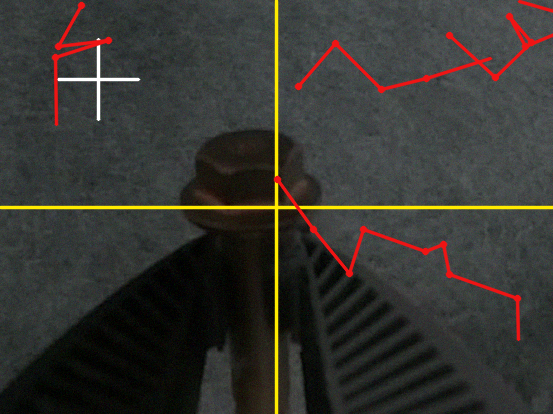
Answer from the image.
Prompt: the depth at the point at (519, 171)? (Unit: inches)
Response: 13in

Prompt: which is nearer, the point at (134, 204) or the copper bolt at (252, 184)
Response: The copper bolt at (252, 184)

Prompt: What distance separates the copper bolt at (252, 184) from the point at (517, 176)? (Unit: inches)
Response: 10in

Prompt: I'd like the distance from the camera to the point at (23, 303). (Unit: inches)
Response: 11in

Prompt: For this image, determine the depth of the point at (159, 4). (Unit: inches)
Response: 13in

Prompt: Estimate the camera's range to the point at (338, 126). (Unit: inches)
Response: 13in

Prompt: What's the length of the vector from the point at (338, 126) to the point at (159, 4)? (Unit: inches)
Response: 4in

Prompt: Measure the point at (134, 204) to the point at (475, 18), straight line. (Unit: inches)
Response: 7in

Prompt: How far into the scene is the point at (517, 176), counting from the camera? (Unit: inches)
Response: 13in

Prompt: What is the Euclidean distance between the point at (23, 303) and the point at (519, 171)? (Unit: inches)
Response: 9in

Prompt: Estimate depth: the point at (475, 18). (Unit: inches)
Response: 14in

